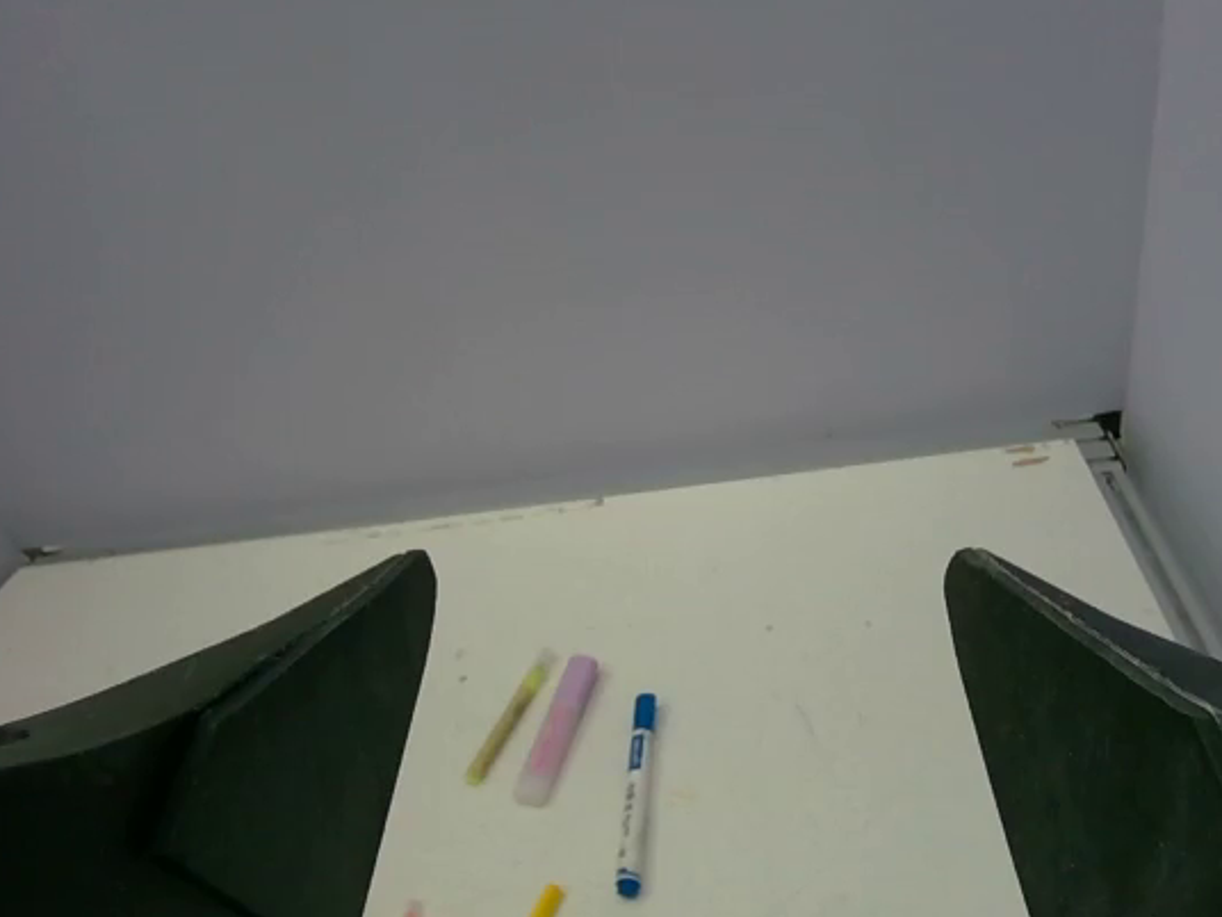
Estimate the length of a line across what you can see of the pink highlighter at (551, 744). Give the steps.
Actual size ≈ 11.3 cm
Opposite edges: (528, 803), (586, 657)
Apparent size = √((586 - 528)² + (803 - 657)²) = 157 px
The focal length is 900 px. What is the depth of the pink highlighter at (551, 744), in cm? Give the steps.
Depth = focal length × actual size / apparent size = 900 × 11.3 / 157 = 64.8 cm
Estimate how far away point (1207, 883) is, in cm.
7.3
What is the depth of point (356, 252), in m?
0.773
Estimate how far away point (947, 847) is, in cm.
53.7
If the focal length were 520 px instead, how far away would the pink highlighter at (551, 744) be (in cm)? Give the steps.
Depth = focal length × actual size / apparent size = 520 × 11.3 / 157 = 37.4 cm
